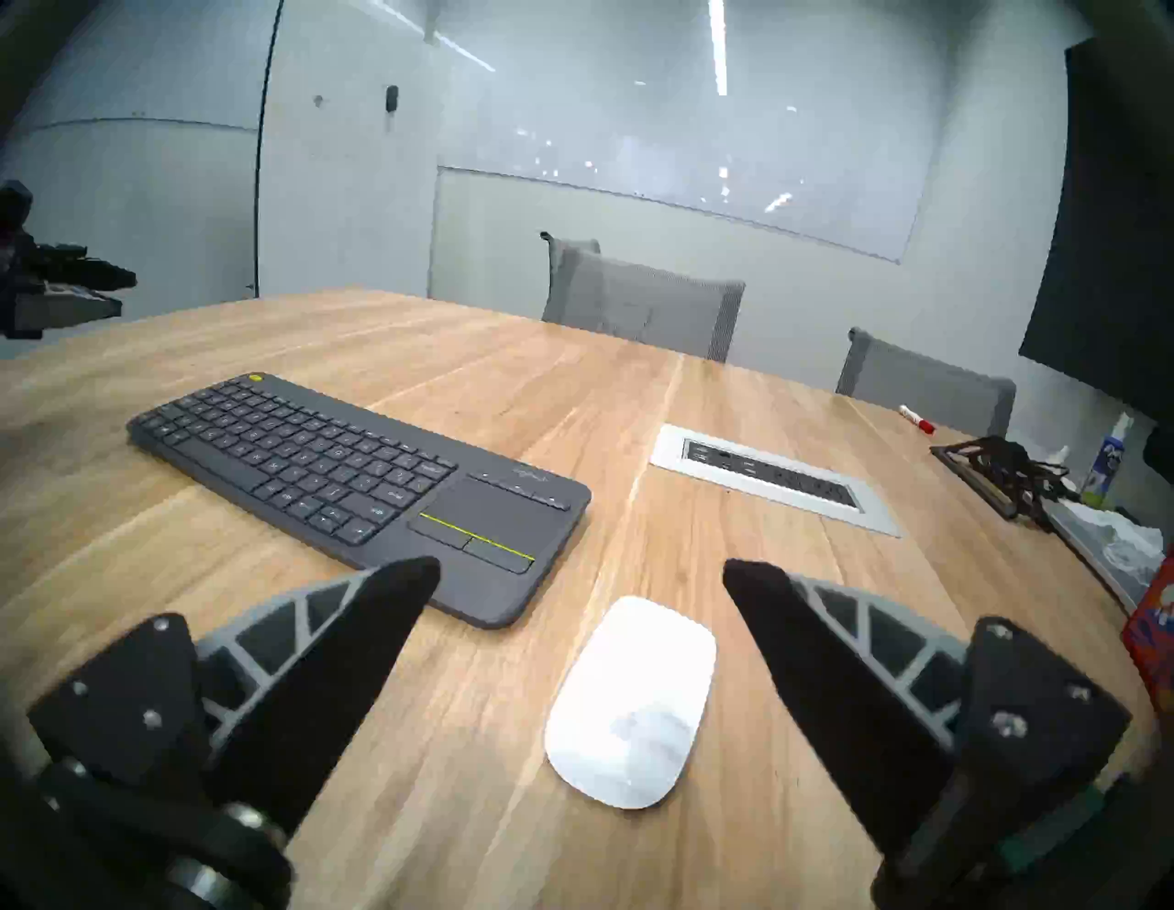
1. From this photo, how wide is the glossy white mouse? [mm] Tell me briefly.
The width across the glossy white mouse works out to 58 millimetres.
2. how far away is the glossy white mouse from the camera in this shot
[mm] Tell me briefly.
The glossy white mouse lies at roughly 177 millimetres from the camera.
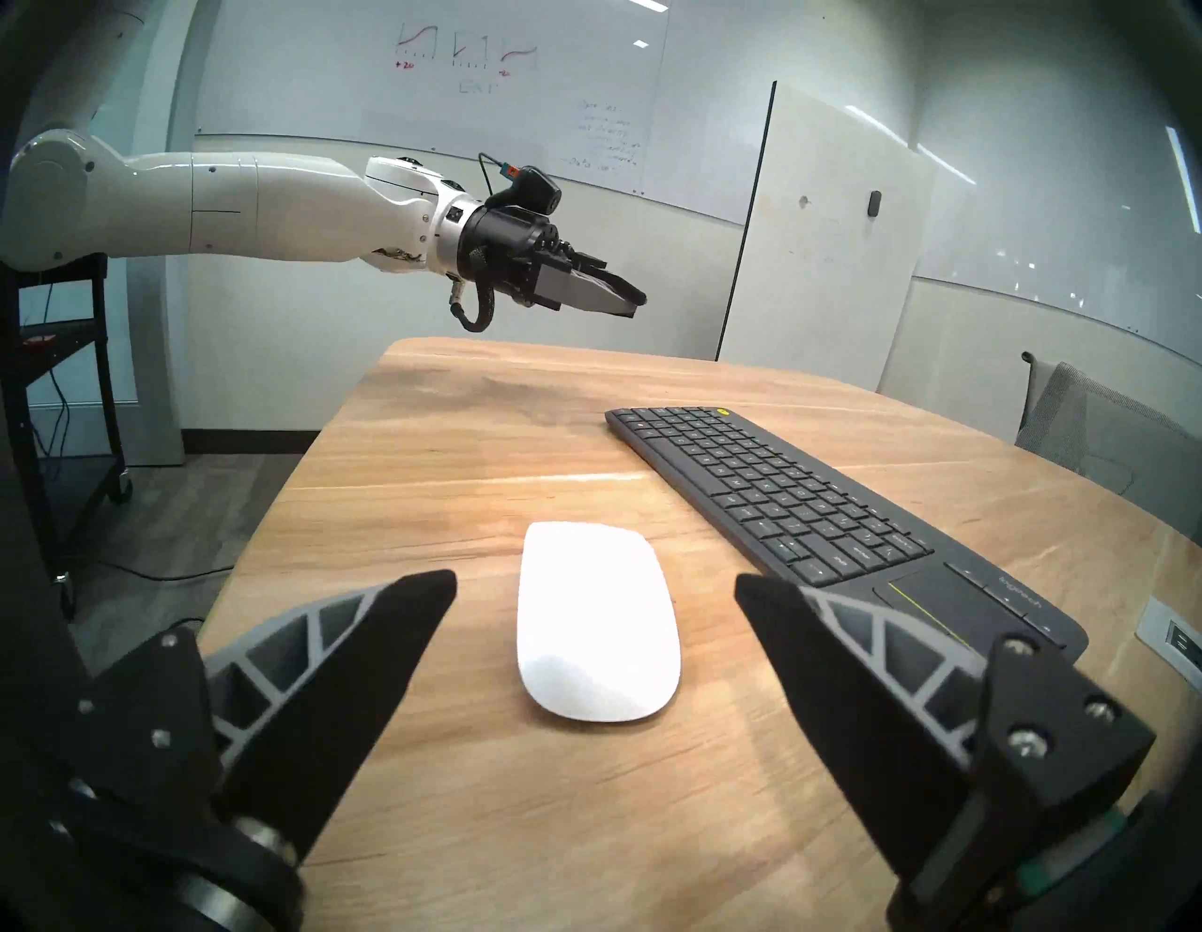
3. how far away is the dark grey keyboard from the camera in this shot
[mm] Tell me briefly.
The dark grey keyboard lies at roughly 282 millimetres from the camera.
